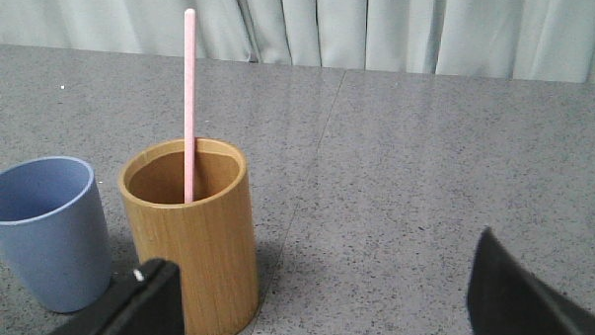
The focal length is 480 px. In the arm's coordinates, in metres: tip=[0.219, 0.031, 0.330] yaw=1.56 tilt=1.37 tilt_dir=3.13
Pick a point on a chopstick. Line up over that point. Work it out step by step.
Chopstick: pixel (189, 98)
Spot straight below the gripper: below the image
Offset right in the image ≈ -0.088 m
Offset up in the image ≈ 0.220 m
Image right, in the arm's axes = (cos(yaw), sin(yaw)) = (cos(1.56), sin(1.56)) = (0.011, 1.000)
Image up, in the arm's axes = (-sin(yaw), cos(yaw)) = (-1.000, 0.011)
Move = offset right × image right + offset up × image up = -0.088 × (0.011, 1.000) + 0.220 × (-1.000, 0.011) = (-0.221, -0.086) m
New position = tip + move = (0.219, 0.031) + (-0.221, -0.086) = (-0.002, -0.055) m
Distance to move = √((-0.221)² + (-0.086)²) = 0.237 m
Lined up before the move (within 0.02 m)? 0.237 ≥ 0.02, so no
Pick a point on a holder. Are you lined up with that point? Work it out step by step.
Holder: pixel (193, 257)
Spot straight below the gripper: below the image
Offset right in the image ≈ -0.086 m
Offset up in the image ≈ 0.148 m
Image right, in the arm's axes = (cos(yaw), sin(yaw)) = (cos(1.56), sin(1.56)) = (0.011, 1.000)
Image up, in the arm's axes = (-sin(yaw), cos(yaw)) = (-1.000, 0.011)
Move = offset right × image right + offset up × image up = -0.086 × (0.011, 1.000) + 0.148 × (-1.000, 0.011) = (-0.149, -0.084) m
New position = tip + move = (0.219, 0.031) + (-0.149, -0.084) = (0.070, -0.053) m
Distance to move = √((-0.149)² + (-0.084)²) = 0.171 m
Lined up (within 0.02 m)? 0.171 ≥ 0.02, so no
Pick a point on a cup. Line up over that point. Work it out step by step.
Cup: pixel (51, 232)
Spot straight below the gripper: below the image
Offset right in the image ≈ -0.186 m
Offset up in the image ≈ 0.172 m
Image right, in the arm's axes = (cos(yaw), sin(yaw)) = (cos(1.56), sin(1.56)) = (0.011, 1.000)
Image up, in the arm's axes = (-sin(yaw), cos(yaw)) = (-1.000, 0.011)
Move = offset right × image right + offset up × image up = -0.186 × (0.011, 1.000) + 0.172 × (-1.000, 0.011) = (-0.174, -0.184) m
New position = tip + move = (0.219, 0.031) + (-0.174, -0.184) = (0.045, -0.153) m
Distance to move = √((-0.174)² + (-0.184)²) = 0.253 m
Lined up before the move (within 0.02 m)? 0.253 ≥ 0.02, so no
